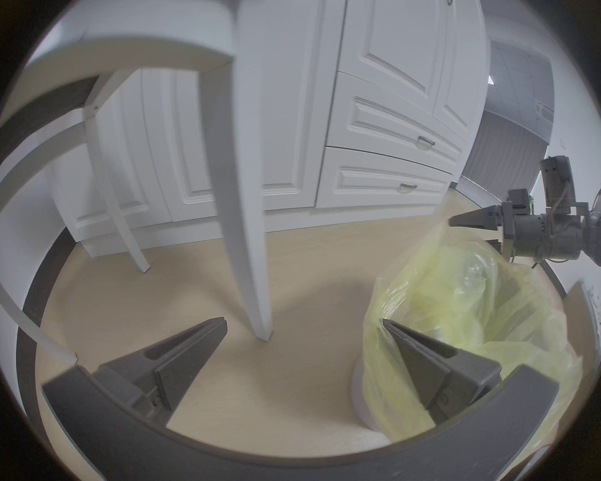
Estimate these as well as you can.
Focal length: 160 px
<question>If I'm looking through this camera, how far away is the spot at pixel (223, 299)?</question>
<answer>320 millimeters</answer>
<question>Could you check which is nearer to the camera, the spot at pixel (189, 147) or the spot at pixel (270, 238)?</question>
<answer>the spot at pixel (189, 147)</answer>
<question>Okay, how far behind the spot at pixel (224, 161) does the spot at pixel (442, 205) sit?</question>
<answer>901 millimeters</answer>
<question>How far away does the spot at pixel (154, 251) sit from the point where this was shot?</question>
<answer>384 millimeters</answer>
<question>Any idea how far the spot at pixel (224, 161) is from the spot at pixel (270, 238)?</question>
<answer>414 millimeters</answer>
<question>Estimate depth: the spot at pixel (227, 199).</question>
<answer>92 millimeters</answer>
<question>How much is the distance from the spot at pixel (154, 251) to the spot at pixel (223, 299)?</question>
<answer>293 millimeters</answer>
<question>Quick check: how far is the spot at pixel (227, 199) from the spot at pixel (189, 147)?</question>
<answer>310 millimeters</answer>
